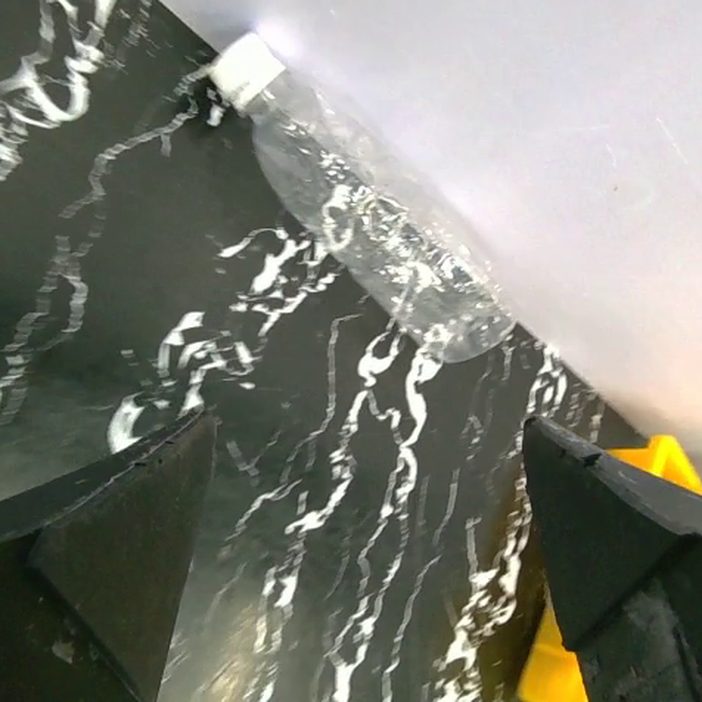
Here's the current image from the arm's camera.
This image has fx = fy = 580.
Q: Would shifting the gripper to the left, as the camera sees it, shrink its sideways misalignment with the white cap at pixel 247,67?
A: Yes.
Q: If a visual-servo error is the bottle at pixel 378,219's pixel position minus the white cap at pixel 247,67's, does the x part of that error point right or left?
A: Right.
